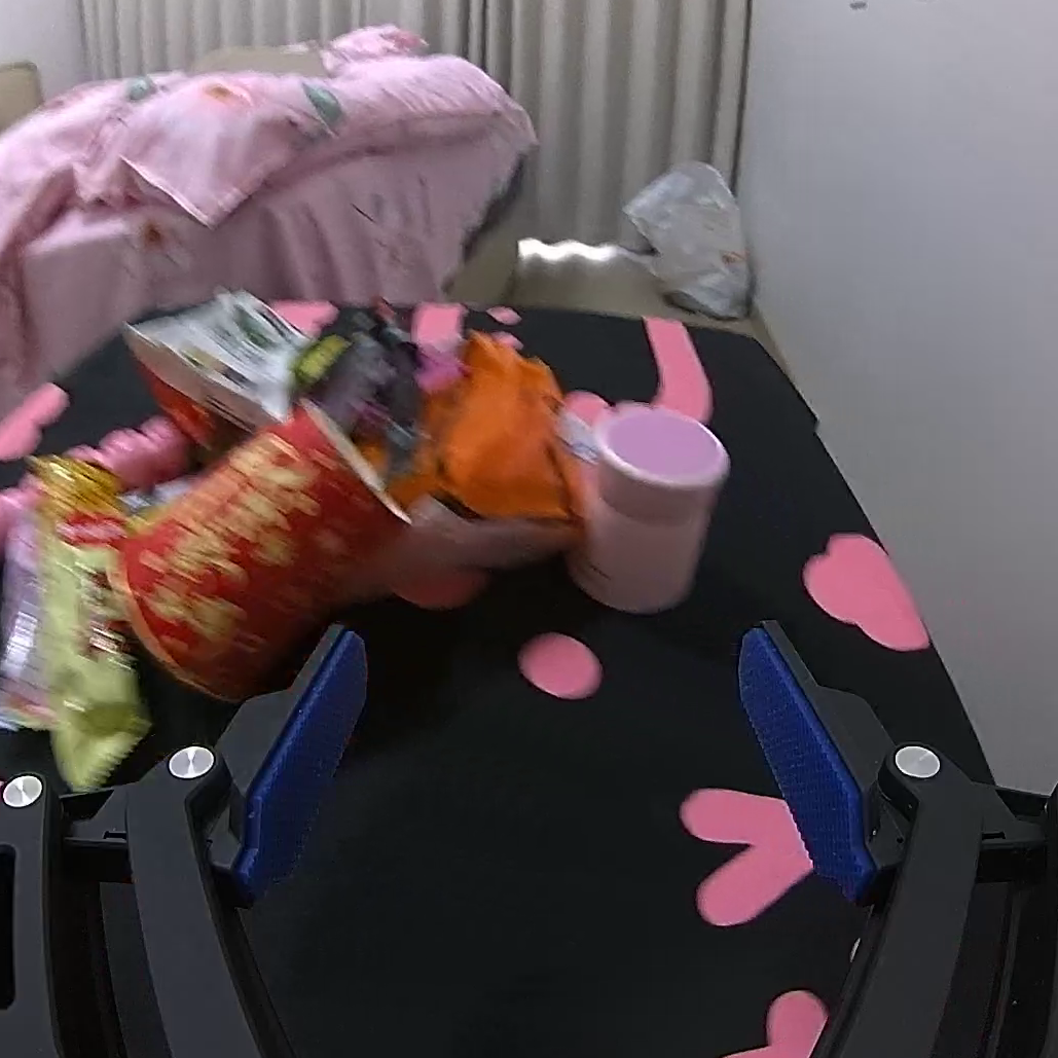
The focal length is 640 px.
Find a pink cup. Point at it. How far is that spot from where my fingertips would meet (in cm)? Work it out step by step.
Where the fingertips would meet: at (558, 648), depth: about 12.9 cm
Pink cup: at (661, 466), depth: about 22.0 cm
Forward = object depth - fingertip depth = 22.0 - 12.9 = 9.1 cm
Right of the fingertips: about 3.7 cm
Down from the fingertips: about -3.9 cm
Total distance = sqrt(forward^2 + right^2 + down^2) = sqrt(9.1^2 + 3.7^2 + (-3.9)^2) = 10.6 cm
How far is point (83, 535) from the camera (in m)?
0.196
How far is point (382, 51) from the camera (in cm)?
140.0
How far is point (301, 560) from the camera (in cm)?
17.2
